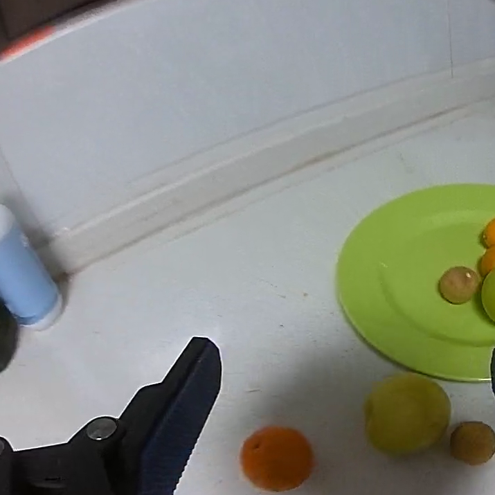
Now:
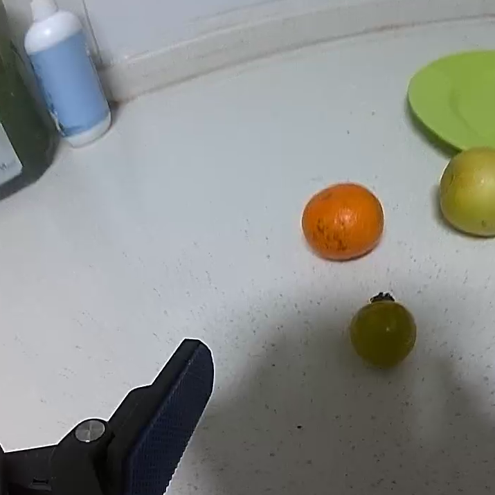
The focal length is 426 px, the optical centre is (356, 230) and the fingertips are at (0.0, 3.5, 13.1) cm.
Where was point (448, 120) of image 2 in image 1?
[376, 309]
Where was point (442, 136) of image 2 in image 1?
[368, 339]
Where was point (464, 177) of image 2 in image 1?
[382, 414]
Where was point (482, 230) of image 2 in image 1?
[405, 450]
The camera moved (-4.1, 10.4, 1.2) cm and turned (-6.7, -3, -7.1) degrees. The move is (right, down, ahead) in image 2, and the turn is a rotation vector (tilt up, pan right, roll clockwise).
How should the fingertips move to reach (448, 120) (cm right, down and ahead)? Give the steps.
Same point in image 1: (376, 309)
Lens distortion: small
With the camera's turn undone = (376, 309) rotated by (6.7, 3, 7.1) degrees = (391, 262)
Shift in y = 262 - 120 = 142 px
Pixels from centre = 262 - 230 = 32 px
Depth = (focal length * move down - pixels from centre * move ahead) / shift = (426 * 10.4 - 32 * 1.2) / 142 = (4430.4 - 38.4) / 142 = 4392 / 142 = 30.9 cm
Right of the camera: about 7.0 cm
Down from the camera: about -8.3 cm
Offset = (right, down, depth) - fingertips = (7.0, -8.3, 30.9) - (0.0, 3.5, 13.1) = (7.0, -11.8, 17.8) cm
Would closing now pinch that exact spot? no
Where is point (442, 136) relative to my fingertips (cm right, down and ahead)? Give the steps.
Same point in image 1: (368, 339)
Lens distortion: small
With the camera's turn undone = (368, 339) rotated by (6.7, 3, 7.1) degrees = (380, 290)
Shift in y = 290 - 136 = 154 px
Pixels from centre = 290 - 230 = 60 px
Depth = (focal length * move down - pixels from centre * move ahead) / shift = (426 * 10.4 - 60 * 1.2) / 154 = (4430.4 - 72) / 154 = 4358.4 / 154 = 28.3 cm
Right of the camera: about 5.9 cm
Down from the camera: about -6.5 cm
Offset = (right, down, depth) - fingertips = (5.9, -6.5, 28.3) - (0.0, 3.5, 13.1) = (5.9, -10.0, 15.2) cm
Would closing now pinch that exact spot? no
